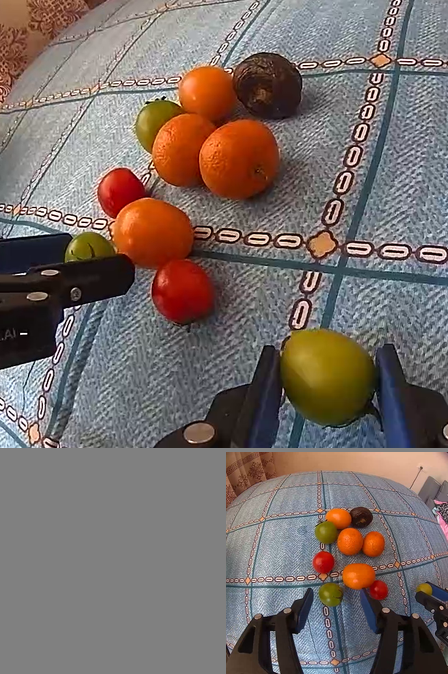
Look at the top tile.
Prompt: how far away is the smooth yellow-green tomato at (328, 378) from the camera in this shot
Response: 9.8 cm

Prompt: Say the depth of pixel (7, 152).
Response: 37.3 cm

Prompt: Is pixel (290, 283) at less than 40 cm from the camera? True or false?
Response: true

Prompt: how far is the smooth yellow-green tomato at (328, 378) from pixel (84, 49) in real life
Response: 45.7 cm

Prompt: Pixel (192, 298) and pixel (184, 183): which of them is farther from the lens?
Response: pixel (184, 183)

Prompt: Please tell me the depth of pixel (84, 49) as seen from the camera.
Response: 42.6 cm

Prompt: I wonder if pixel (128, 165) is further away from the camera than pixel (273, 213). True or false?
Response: true

